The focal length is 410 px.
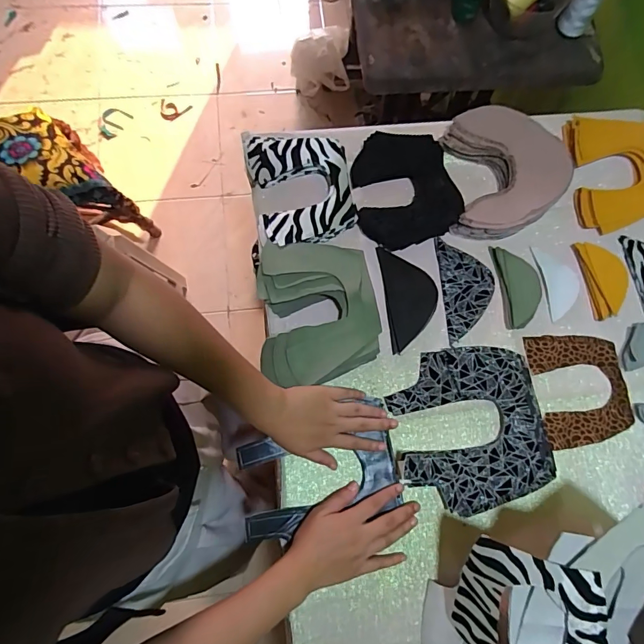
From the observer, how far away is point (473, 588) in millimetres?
379

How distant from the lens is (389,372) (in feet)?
1.739

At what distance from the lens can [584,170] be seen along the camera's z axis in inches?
23.48

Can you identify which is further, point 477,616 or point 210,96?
point 210,96

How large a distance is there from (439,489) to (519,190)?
417 millimetres

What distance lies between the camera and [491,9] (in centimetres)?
65.0

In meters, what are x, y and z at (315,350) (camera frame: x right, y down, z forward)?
(-0.006, 0.035, 0.499)

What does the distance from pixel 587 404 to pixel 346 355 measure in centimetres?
32.3

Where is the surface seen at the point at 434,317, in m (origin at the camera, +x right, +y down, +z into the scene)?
(0.151, -0.004, 0.544)

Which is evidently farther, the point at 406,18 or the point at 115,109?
the point at 115,109

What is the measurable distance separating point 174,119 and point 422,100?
2.927 ft

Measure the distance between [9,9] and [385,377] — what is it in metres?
1.922

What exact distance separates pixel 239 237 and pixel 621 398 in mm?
1109

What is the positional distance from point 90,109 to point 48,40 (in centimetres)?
33.8

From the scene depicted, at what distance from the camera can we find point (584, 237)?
0.574 m

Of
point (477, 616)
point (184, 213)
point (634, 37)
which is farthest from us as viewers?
point (184, 213)

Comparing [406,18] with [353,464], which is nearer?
[353,464]

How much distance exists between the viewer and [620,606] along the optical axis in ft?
1.192

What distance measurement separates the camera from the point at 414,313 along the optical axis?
550 millimetres

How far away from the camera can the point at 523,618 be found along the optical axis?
1.116 feet

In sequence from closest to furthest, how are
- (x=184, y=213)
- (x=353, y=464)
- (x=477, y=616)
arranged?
(x=477, y=616), (x=353, y=464), (x=184, y=213)

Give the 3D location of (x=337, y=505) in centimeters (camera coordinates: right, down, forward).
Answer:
(1.9, 21.1, 46.3)

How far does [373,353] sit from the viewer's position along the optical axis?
50.3 cm
